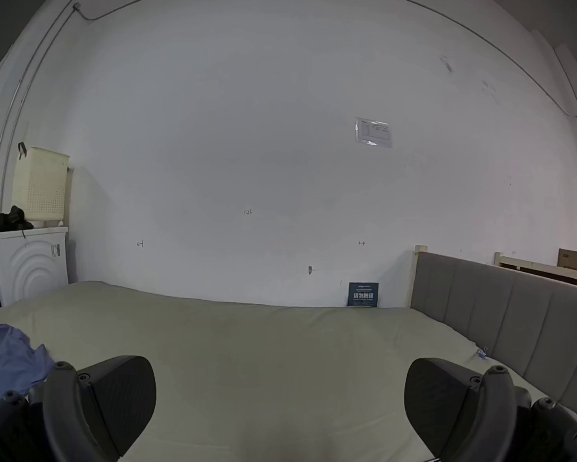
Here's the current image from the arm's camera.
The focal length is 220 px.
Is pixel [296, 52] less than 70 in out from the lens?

Yes.

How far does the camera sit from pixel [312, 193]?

About 113.0 cm.

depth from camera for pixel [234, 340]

About 67.0 cm.

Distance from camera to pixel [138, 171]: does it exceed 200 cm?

No.

